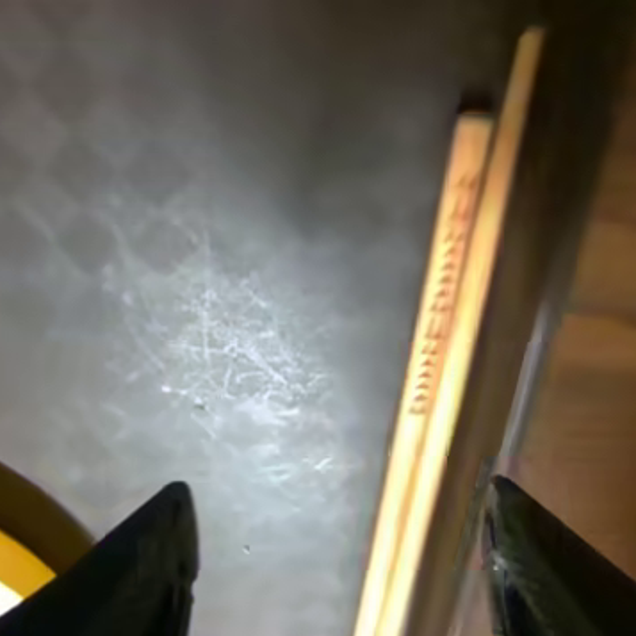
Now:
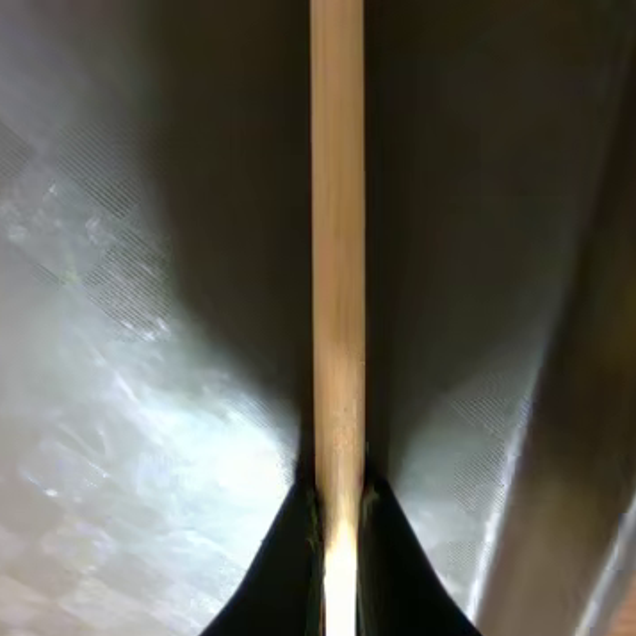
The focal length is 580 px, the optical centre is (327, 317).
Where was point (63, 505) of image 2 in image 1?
[170, 399]
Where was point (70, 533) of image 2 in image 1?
[171, 421]
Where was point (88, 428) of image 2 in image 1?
[196, 344]
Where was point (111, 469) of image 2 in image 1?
[206, 373]
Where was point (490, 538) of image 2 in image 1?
[447, 429]
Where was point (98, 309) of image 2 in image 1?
[215, 265]
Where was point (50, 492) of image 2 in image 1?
[163, 389]
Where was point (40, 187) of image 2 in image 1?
[192, 192]
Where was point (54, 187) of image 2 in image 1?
[201, 193]
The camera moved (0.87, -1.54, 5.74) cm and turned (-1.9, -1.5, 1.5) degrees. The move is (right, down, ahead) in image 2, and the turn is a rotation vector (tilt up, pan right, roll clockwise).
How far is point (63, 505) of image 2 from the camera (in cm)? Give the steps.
Same point in image 1: (170, 399)
Lens distortion: small
With the camera's turn undone = (170, 399) rotated by (1.9, 1.5, -1.5) degrees = (189, 383)
Parallax in x = 189 − 63 = 126 px
Pixels from centre = 189 − 327 = -138 px
Depth = (focal length × move right − pixels from centre × move ahead) / parallax = (580 × 0.87 − (-138) × 5.74) / 126 = (504.6 − (-792.12)) / 126 = 1296.72 / 126 = 10.3 cm
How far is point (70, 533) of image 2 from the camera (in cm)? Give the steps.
Same point in image 1: (171, 421)
Lens distortion: small
With the camera's turn undone = (171, 421) rotated by (1.9, 1.5, -1.5) degrees = (190, 404)
Parallax in y = 404 − 533 = -129 px
Pixels from centre = 404 − 317 = 87 px
Depth = (focal length × move down − pixels from centre × move ahead) / parallax = (580 × (-1.54) − 87 × 5.74) / (-129) = (-893.2 − 499.38) / (-129) = -1392.58 / (-129) = 10.8 cm
